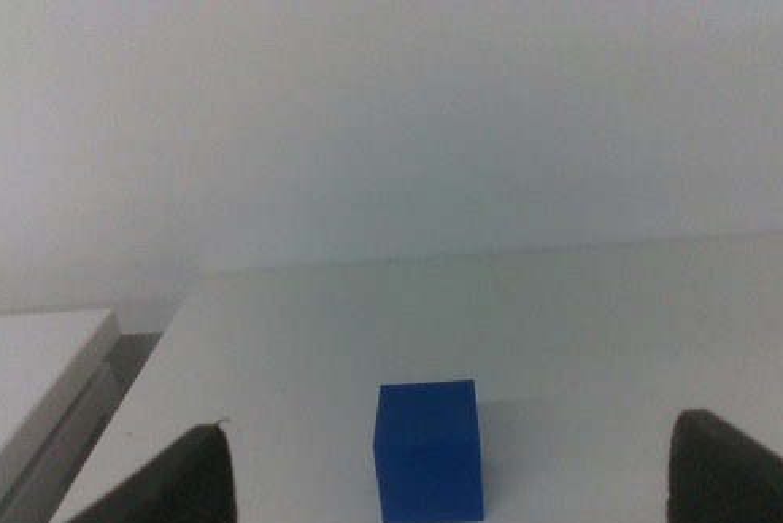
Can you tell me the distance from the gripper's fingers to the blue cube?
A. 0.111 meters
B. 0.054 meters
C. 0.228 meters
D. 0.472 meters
C.
